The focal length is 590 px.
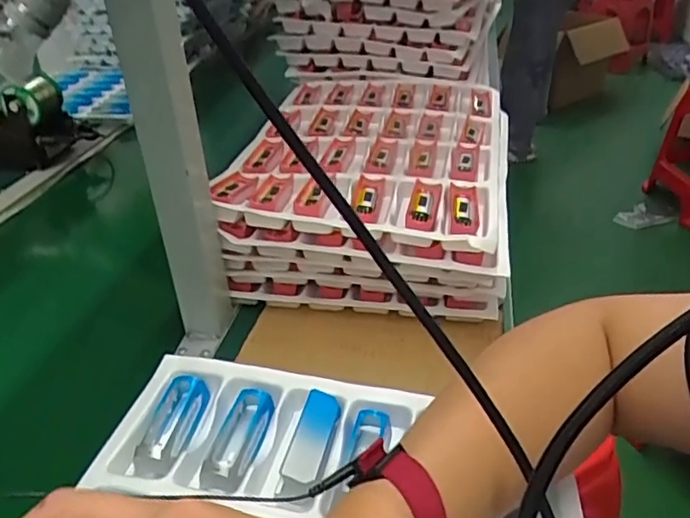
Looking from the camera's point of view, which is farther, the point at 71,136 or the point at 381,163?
the point at 71,136

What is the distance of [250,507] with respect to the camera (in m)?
0.370

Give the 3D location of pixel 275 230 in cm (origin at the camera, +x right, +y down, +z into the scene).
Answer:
(-7.0, -2.9, 59.8)

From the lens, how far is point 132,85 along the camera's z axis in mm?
476

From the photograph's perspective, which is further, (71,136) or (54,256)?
(54,256)

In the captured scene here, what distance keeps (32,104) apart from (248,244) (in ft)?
2.103

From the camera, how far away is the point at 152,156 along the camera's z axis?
1.716 ft

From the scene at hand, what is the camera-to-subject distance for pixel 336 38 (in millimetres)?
964

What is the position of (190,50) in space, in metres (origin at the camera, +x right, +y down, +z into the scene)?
(-0.465, -0.626, 1.772)

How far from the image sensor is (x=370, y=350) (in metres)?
0.605

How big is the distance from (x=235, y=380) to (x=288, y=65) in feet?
2.320

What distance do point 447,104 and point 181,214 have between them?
487mm

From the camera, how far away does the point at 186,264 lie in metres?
0.604

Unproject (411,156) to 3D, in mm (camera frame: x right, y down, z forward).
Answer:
(82, -125, 719)

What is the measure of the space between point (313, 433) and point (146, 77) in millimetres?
301

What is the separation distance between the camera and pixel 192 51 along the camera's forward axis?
68.25 inches

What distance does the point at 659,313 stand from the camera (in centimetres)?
37.5

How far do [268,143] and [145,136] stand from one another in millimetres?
286

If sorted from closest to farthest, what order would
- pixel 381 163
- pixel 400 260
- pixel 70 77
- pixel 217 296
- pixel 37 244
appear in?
1. pixel 400 260
2. pixel 217 296
3. pixel 381 163
4. pixel 37 244
5. pixel 70 77

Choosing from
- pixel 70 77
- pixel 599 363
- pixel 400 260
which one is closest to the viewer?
pixel 599 363

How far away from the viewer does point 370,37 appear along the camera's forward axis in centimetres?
95.3

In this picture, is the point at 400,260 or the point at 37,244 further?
the point at 37,244

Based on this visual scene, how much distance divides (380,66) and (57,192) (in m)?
0.661
